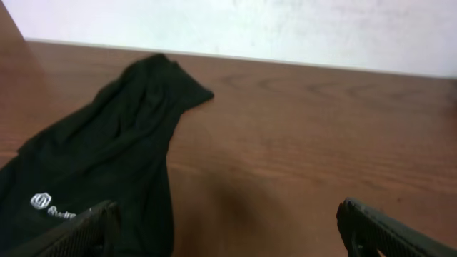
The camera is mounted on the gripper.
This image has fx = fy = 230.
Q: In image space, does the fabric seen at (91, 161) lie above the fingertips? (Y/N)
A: Y.
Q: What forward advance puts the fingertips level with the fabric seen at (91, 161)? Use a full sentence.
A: Ignoring sideways offset, the fabric seen at (91, 161) is ahead of the fingertips along the tool axis by 19.3 cm.
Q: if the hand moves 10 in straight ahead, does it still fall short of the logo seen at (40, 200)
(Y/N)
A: N.
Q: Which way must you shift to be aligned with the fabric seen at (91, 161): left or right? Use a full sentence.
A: In the photo, the fabric seen at (91, 161) is found to the left of the gripper.
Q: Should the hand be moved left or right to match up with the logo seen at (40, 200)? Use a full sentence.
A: To bring the tool in line with the logo seen at (40, 200), nudge it left.
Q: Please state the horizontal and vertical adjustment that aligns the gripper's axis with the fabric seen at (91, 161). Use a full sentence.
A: In the gripper frame, pointing the fingers straight at the fabric seen at (91, 161) calls for a shift of 19.1 cm left and 10.8 cm down.
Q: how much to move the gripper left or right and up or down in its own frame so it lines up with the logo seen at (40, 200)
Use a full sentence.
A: To center the logo seen at (40, 200) on the tool axis, the gripper moves 22.3 cm left and 12.2 cm down.
